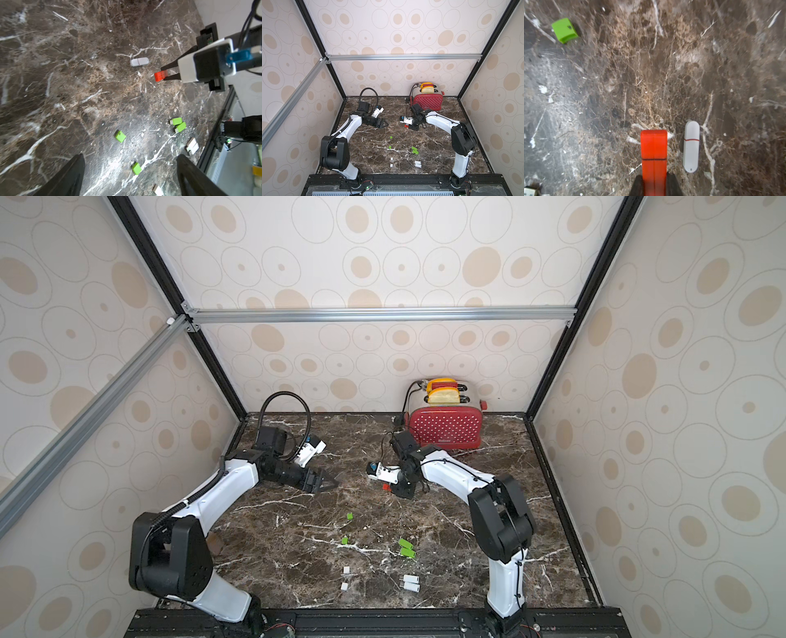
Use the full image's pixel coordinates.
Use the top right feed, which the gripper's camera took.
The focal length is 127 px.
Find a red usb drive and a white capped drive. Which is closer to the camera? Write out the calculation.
Red usb drive: pixel (653, 153), depth: about 8.0 cm
White capped drive: pixel (691, 146), depth: about 15.5 cm
Comparison: 8.0 < 15.5
Closer to the camera: red usb drive
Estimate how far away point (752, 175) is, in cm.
17.9
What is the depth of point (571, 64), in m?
0.139
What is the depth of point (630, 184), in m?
0.156
